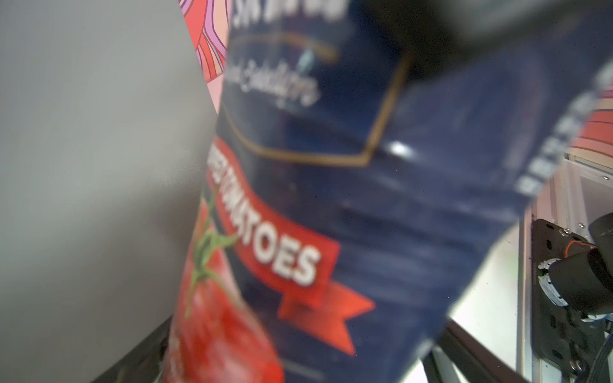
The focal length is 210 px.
1. Which is the more distant of the point at <117, 42> and the point at <481, 335>?
1) the point at <481, 335>
2) the point at <117, 42>
1
2. the depth at the point at <502, 268>?
1) 30.9cm
2) 43.5cm
3) 61.2cm
4) 22.0cm
1
3. I'm trying to figure out if the point at <72, 265> or the point at <55, 44> is closer to the camera. Which?
1) the point at <55, 44>
2) the point at <72, 265>
1
4. Now find how far the point at <55, 44> is from the point at <72, 265>.
1) 11.2cm
2) 5.4cm
3) 1.2cm
4) 2.5cm
1
